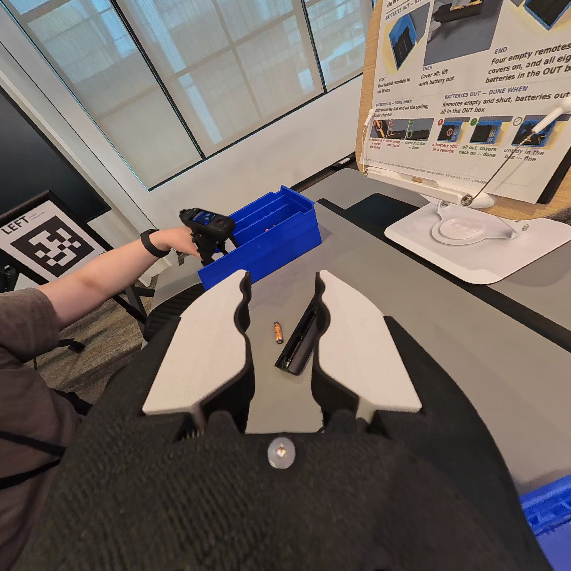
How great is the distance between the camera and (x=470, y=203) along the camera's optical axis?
0.253 meters

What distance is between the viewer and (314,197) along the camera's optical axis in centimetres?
77.4

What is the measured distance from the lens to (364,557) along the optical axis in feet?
0.124

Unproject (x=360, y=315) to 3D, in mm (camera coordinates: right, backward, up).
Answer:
(30, -94, -12)

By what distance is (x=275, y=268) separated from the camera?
55.6cm

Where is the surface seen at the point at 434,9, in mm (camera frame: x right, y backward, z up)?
(164, -263, 302)

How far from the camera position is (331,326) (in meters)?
0.089

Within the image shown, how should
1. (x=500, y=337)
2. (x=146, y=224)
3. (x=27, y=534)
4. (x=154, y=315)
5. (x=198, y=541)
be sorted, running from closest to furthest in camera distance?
(x=198, y=541) < (x=500, y=337) < (x=27, y=534) < (x=154, y=315) < (x=146, y=224)

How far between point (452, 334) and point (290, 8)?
330.2cm

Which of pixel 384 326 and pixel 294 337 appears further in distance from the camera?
pixel 294 337

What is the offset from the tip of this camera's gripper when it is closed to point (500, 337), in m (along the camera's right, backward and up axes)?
(0.250, -0.132, -0.067)

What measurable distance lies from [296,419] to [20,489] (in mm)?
410

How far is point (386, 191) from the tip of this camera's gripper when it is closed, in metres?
0.590

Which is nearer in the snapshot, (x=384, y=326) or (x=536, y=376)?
(x=384, y=326)

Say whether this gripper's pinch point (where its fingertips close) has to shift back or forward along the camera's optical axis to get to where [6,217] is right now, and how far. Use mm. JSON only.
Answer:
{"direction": "forward", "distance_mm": 575}

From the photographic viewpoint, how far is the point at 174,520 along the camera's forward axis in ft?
0.135

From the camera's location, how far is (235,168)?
8.951 feet

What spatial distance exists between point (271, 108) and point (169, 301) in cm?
278.2

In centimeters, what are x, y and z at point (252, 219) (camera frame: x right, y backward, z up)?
(-9.1, -67.2, 18.6)

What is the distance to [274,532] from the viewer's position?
40 mm

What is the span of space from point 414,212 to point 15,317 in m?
0.781

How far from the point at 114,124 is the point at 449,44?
298.8 centimetres

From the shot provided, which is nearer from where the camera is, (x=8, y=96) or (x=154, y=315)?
(x=154, y=315)

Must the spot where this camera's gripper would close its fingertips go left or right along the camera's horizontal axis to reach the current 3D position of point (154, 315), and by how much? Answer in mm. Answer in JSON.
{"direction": "left", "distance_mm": 326}

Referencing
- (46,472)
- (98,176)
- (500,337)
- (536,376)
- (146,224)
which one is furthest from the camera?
(146,224)

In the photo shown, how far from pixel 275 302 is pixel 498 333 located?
0.336 m

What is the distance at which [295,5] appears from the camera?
88.56 inches
